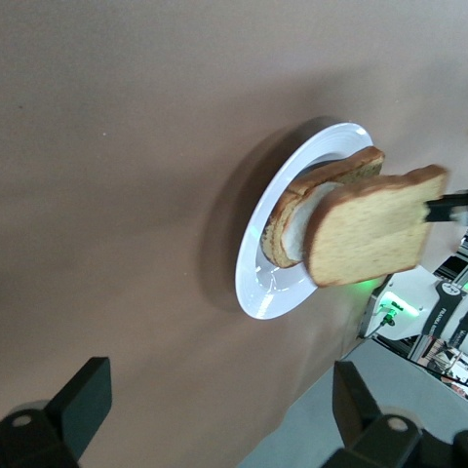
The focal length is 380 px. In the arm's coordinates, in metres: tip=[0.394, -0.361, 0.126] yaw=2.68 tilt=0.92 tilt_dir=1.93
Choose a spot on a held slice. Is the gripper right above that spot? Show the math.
Held slice: pixel (366, 230)
Spot straight below the gripper: (83, 244)
Offset right in the picture ≈ 0.215 m
Offset up in the picture ≈ -0.059 m (measured in the arm's xy plane; from this camera angle, the point appears above the landing spot)
Picture right, in the arm's axes = (cos(yaw), sin(yaw)) = (cos(2.68), sin(2.68)) = (-0.895, 0.445)
Picture up, in the arm's axes = (-sin(yaw), cos(yaw)) = (-0.445, -0.895)
Move = offset right * picture right + offset up * picture up = 0.215 * (-0.895, 0.445) + (-0.059) * (-0.445, -0.895) = (-0.166, 0.148) m
Goal = tip + move = (0.394, -0.361) + (-0.166, 0.148) = (0.228, -0.213) m
Length of the move = sqrt((-0.166)^2 + 0.148^2) = 0.222 m
Lined up (within 0.02 m)? 0.222 >= 0.02, so no
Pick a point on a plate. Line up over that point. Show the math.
Plate: pixel (263, 289)
Spot straight below the gripper: (83, 244)
Offset right in the picture ≈ 0.146 m
Offset up in the picture ≈ -0.130 m
Picture right, in the arm's axes = (cos(yaw), sin(yaw)) = (cos(2.68), sin(2.68)) = (-0.895, 0.445)
Picture up, in the arm's axes = (-sin(yaw), cos(yaw)) = (-0.445, -0.895)
Move = offset right * picture right + offset up * picture up = 0.146 * (-0.895, 0.445) + (-0.130) * (-0.445, -0.895) = (-0.073, 0.181) m
Goal = tip + move = (0.394, -0.361) + (-0.073, 0.181) = (0.321, -0.180) m
Length of the move = sqrt((-0.073)^2 + 0.181^2) = 0.195 m
Lined up before moving (within 0.02 m)? 0.195 >= 0.02, so no
